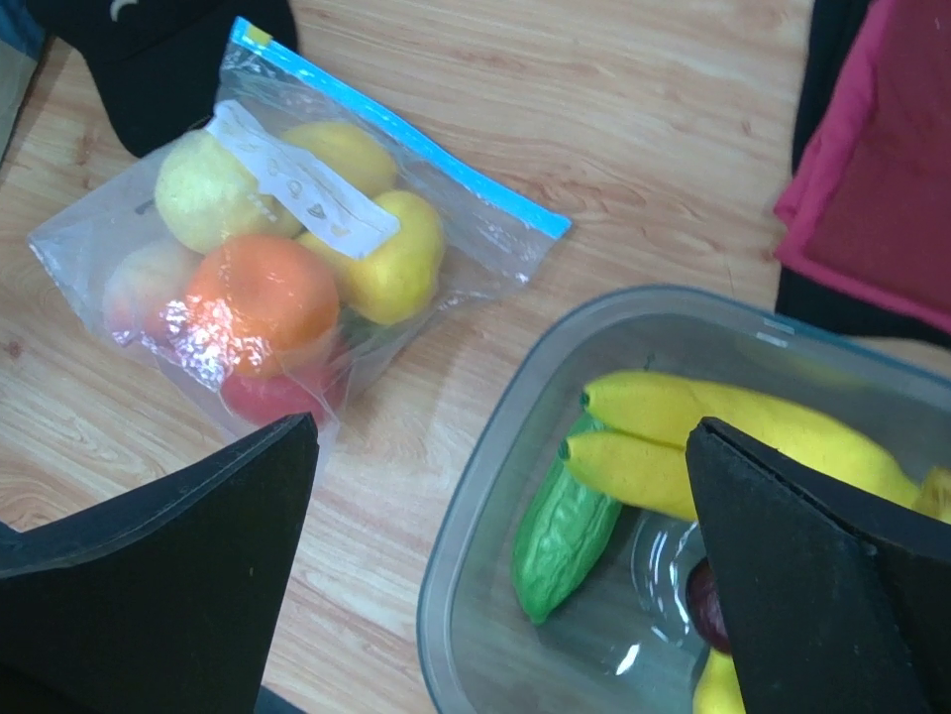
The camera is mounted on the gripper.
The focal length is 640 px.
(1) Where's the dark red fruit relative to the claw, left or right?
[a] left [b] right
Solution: [b] right
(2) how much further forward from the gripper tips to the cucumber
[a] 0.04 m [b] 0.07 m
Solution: [b] 0.07 m
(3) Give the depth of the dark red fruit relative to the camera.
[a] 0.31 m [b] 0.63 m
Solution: [a] 0.31 m
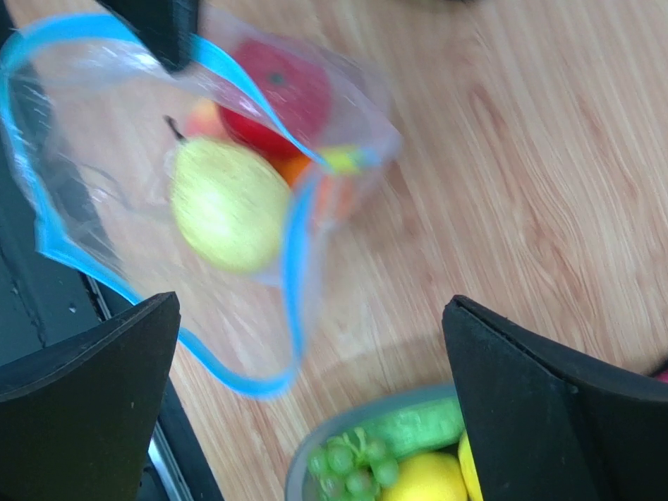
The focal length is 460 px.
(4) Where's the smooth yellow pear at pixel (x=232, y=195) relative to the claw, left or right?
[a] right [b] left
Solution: [b] left
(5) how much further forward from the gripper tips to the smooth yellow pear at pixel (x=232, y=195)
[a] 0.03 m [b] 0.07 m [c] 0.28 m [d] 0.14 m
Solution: [d] 0.14 m
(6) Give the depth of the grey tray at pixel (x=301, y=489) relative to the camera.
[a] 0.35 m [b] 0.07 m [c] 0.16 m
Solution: [a] 0.35 m
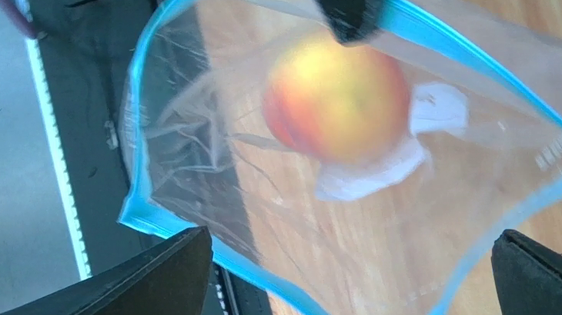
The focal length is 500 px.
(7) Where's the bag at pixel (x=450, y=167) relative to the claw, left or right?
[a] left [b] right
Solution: [b] right
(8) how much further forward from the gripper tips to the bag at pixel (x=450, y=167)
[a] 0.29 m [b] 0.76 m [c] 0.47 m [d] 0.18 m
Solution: [d] 0.18 m
